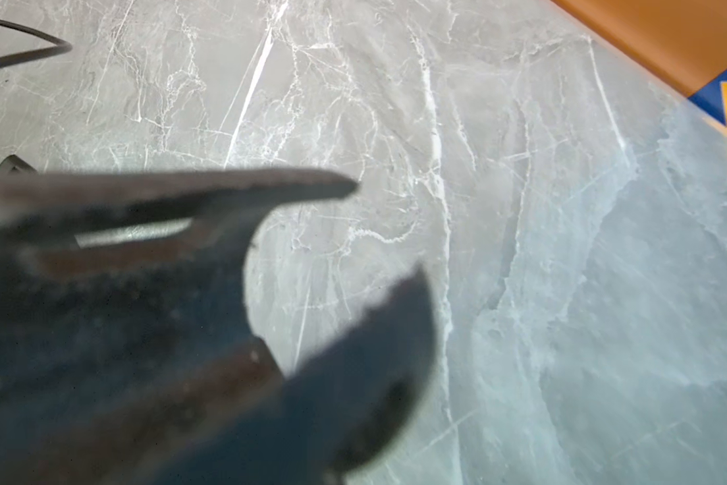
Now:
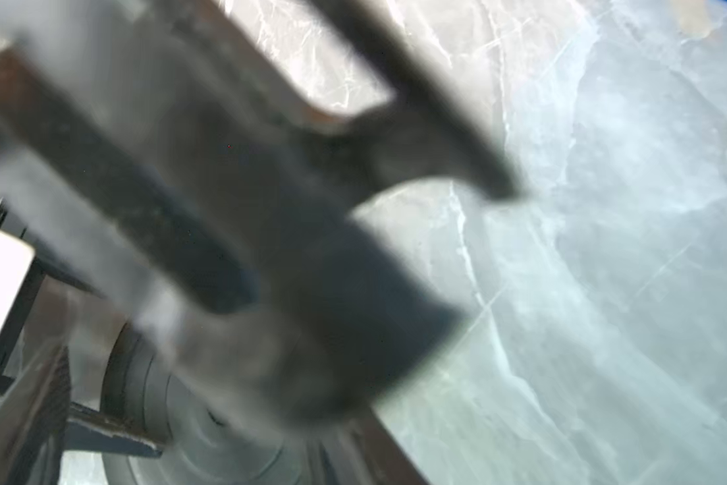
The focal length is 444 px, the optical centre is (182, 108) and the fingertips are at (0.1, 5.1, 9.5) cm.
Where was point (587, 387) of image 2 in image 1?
out of view
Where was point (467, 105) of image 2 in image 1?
[478, 212]
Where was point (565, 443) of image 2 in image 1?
out of view
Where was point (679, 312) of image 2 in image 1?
out of view
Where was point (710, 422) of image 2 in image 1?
out of view
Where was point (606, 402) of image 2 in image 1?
out of view
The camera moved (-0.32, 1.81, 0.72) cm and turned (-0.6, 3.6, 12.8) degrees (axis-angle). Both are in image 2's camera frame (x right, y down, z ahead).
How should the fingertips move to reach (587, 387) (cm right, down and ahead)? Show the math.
Match in image 1: out of view, so can't triangulate
Estimated depth ≈ 19.0 cm
Right of the camera ≈ 17.4 cm
Down from the camera ≈ 11.2 cm
From the fingertips = (right, down, depth) − fingertips = (17.4, 11.2, 19.0) − (0.1, 5.1, 9.5) = (17.3, 6.1, 9.5) cm
Would closing now pinch that exact spot? no
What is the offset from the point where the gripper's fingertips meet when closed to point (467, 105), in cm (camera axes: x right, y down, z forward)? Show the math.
Match in image 1: (478, 212)
Lens distortion: small, but non-square pixels can throw off triangulation
Estimated depth ≈ 27.2 cm
Right of the camera = (x − centre x) × depth / focal length = (467 − 182) × 27.2 / 444 = 17.5 cm
Down from the camera = (y − centre y) × depth / focal length = (105 − 108) × 27.2 / 444 = -0.2 cm
From the fingertips = (right, down, depth) − fingertips = (17.5, -0.2, 27.2) − (0.1, 5.1, 9.5) = (17.4, -5.3, 17.7) cm
Would closing now pinch that exact spot? no
